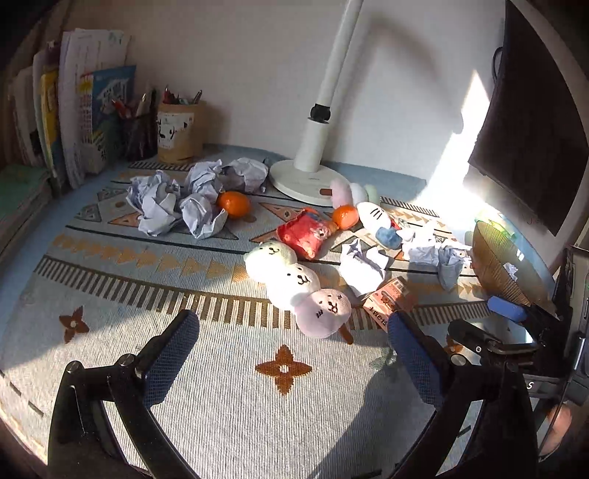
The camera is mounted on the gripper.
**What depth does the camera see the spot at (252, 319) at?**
18.9 centimetres.

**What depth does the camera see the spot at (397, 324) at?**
9.5 centimetres.

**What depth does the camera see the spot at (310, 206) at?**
31.6 centimetres.

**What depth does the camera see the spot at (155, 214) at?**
21.0 centimetres.

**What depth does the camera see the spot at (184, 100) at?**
32.1 centimetres.

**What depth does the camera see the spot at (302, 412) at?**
13.5 centimetres.

